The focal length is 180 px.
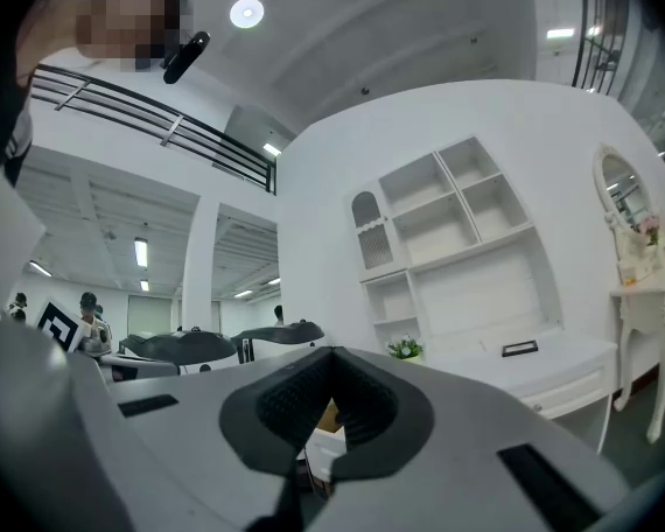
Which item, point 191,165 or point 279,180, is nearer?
point 191,165

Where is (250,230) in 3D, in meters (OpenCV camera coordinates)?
(-1.315, -0.562, 2.636)

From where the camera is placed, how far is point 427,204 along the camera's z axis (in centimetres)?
90.3

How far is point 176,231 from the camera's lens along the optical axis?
2.071 metres

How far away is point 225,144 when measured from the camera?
2258 millimetres

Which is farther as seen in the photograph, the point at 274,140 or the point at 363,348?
the point at 274,140

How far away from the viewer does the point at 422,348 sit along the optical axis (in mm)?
709

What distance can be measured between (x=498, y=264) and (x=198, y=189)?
259.9 centimetres

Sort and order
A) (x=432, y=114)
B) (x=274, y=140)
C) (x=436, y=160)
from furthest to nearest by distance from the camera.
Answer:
1. (x=274, y=140)
2. (x=432, y=114)
3. (x=436, y=160)

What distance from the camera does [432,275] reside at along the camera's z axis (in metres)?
1.033

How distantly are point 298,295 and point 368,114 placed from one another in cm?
212.6

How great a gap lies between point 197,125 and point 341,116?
7.280 ft

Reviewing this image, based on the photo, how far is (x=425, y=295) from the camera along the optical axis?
3.424ft

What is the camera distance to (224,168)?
2138 millimetres

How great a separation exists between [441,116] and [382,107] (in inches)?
27.88

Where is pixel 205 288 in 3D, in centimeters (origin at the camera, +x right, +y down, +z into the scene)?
(-109.9, 20.4, 134.4)

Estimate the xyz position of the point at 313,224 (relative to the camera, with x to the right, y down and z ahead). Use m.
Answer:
(-0.202, -0.431, 1.792)

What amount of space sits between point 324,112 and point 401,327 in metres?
5.143

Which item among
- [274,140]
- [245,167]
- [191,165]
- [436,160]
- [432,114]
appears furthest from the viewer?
[274,140]

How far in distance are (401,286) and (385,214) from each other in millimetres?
499

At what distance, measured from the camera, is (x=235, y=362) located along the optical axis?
2.425 ft

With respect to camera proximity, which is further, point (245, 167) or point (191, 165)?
point (245, 167)

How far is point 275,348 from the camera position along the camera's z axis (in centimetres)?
98.0
